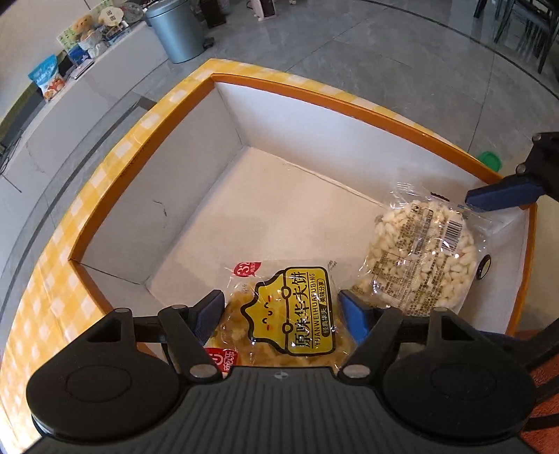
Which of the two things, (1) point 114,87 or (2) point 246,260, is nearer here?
(2) point 246,260

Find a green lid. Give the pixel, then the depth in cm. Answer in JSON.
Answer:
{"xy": [489, 161], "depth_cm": 60.9}

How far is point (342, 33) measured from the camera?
1.018 m

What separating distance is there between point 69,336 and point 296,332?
32.7 cm

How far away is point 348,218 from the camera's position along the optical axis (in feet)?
0.788

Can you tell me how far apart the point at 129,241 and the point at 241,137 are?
165 mm

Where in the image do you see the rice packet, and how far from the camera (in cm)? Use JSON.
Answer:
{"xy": [422, 254], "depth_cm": 13.8}

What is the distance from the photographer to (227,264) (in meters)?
0.243

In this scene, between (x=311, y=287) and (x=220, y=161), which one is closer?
(x=311, y=287)

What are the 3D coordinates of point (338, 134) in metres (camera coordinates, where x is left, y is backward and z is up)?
(-0.049, -0.210, 0.087)

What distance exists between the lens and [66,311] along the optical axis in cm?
25.4

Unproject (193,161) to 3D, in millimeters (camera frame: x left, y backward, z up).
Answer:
(88, -243, 72)

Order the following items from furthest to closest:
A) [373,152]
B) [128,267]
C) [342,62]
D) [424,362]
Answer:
[342,62] → [128,267] → [373,152] → [424,362]

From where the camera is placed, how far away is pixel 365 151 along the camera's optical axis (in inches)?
8.14

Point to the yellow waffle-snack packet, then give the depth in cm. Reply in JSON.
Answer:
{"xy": [290, 314], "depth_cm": 12.3}

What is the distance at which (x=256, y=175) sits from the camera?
273 mm

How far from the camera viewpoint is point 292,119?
0.223 metres

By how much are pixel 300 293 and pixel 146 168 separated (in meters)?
0.166

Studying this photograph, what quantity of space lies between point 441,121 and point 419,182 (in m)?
0.803

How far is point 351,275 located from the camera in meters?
0.219
